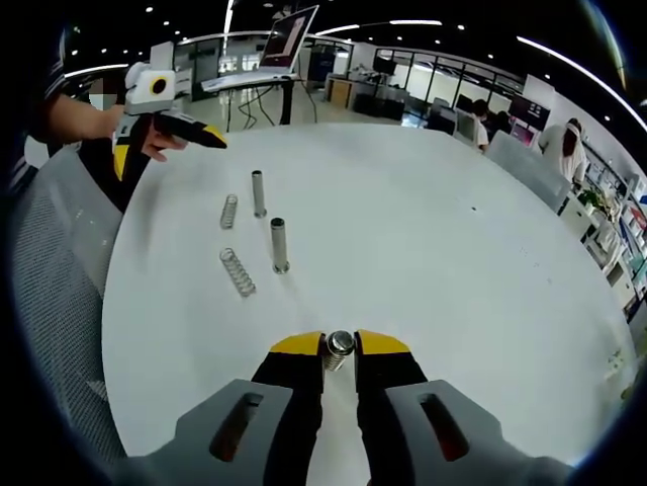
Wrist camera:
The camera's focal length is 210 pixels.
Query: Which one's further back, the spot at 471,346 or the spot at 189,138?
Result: The spot at 189,138
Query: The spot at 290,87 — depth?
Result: About 25.8 inches
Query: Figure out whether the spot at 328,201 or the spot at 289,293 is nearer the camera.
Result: The spot at 289,293
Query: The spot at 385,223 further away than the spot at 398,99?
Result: No
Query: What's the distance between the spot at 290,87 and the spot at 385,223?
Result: About 28.1 inches
